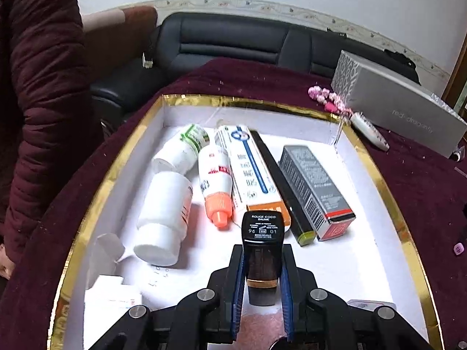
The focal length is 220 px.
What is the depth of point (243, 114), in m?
0.249
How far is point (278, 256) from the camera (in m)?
0.104
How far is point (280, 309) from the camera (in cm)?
13.2
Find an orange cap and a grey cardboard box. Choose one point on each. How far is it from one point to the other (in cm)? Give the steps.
Orange cap: at (219, 203), depth: about 16.2 cm
Grey cardboard box: at (393, 102), depth: about 32.3 cm
Gap in the image plane: about 31.9 cm
Depth gap = 32.3 - 16.2 = 16.1 cm
Distance = sqrt(gap in the image plane^2 + depth gap^2) = sqrt(31.9^2 + 16.1^2) = 35.7 cm
